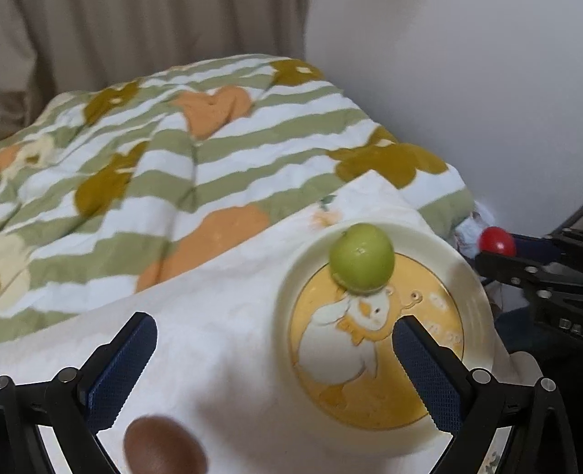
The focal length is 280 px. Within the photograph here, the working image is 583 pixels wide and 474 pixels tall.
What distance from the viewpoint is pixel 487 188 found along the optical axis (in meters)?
0.609

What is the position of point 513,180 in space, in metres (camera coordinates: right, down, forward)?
(0.552, -0.136, 0.526)

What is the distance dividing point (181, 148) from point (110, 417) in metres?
0.595

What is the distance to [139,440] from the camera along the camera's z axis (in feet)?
0.429

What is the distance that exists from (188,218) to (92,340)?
33.2cm

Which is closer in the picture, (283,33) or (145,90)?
(145,90)

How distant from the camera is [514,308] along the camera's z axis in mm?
600

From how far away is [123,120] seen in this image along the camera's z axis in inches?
26.44

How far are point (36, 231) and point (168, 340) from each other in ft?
1.687

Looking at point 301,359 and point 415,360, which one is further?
point 301,359

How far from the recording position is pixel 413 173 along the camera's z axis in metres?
0.462

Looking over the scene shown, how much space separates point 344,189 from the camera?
306mm

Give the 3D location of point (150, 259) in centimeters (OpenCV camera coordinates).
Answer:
(-22.1, 3.6, 40.4)

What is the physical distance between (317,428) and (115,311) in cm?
20.6

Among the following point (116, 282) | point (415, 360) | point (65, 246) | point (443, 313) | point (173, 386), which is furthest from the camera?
point (65, 246)

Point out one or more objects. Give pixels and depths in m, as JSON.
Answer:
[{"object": "brown fruit", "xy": [164, 456], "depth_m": 0.128}, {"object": "white cloth", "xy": [233, 367], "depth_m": 0.202}, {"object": "plate", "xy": [292, 285], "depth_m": 0.221}, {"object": "green-striped blanket", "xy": [96, 162], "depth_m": 0.564}]

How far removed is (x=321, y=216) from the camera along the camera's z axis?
0.971 ft

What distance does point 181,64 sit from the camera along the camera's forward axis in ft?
3.256
